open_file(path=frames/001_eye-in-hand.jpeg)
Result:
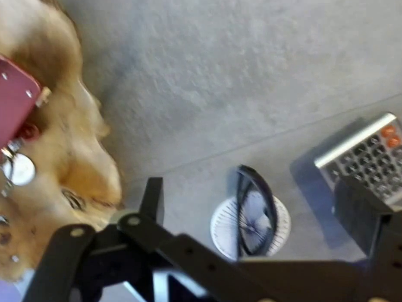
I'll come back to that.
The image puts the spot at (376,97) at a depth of 0.384 meters.
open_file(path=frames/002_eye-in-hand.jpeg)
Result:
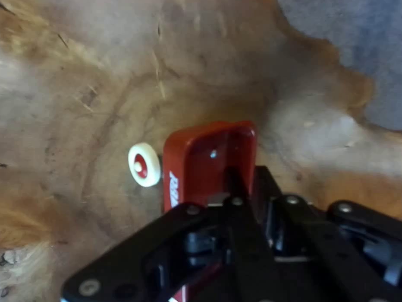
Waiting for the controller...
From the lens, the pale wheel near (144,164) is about 0.176 meters away.
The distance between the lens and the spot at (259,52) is 0.157 meters.
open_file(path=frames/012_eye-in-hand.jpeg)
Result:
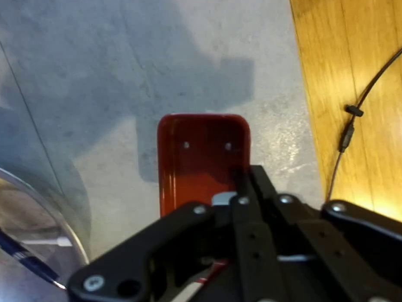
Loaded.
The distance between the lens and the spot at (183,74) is 0.250 meters.
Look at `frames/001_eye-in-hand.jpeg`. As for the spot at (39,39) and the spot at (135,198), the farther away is the spot at (135,198).
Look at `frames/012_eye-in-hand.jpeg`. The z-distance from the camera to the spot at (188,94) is 0.254 meters.
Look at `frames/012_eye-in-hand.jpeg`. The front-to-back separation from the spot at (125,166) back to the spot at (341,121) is 0.766 meters.
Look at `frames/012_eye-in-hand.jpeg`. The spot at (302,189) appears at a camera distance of 0.271 meters.
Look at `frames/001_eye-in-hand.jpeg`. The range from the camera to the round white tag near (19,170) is 0.346 meters.
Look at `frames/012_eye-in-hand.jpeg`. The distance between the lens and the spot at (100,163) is 0.272 meters.
